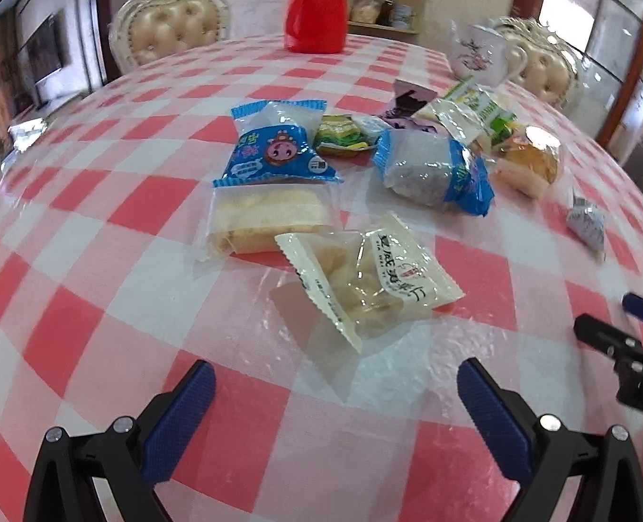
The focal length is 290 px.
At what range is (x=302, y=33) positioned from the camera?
0.465m

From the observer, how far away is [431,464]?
0.092m

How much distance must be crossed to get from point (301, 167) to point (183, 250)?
8.6 cm

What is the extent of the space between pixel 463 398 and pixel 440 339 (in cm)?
3.6

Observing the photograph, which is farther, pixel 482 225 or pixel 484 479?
pixel 482 225

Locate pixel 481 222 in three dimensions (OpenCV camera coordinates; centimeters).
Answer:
(11.5, -3.0, 18.7)

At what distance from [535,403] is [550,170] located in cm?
19.7

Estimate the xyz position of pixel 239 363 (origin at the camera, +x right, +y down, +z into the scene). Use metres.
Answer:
(-0.036, 0.044, 0.117)

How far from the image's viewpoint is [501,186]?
0.731 ft

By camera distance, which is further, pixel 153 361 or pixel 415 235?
pixel 415 235

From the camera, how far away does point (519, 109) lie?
43.4 cm

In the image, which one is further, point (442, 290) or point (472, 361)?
point (442, 290)

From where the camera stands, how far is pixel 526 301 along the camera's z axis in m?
0.146

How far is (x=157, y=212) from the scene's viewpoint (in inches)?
6.85

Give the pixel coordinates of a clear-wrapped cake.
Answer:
[262, 219]

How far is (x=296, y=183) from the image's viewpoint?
0.551ft

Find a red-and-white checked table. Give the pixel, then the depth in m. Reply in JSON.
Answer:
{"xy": [243, 442], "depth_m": 0.096}

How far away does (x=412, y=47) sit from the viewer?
2.358 feet

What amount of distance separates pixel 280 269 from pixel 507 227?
16.7 cm
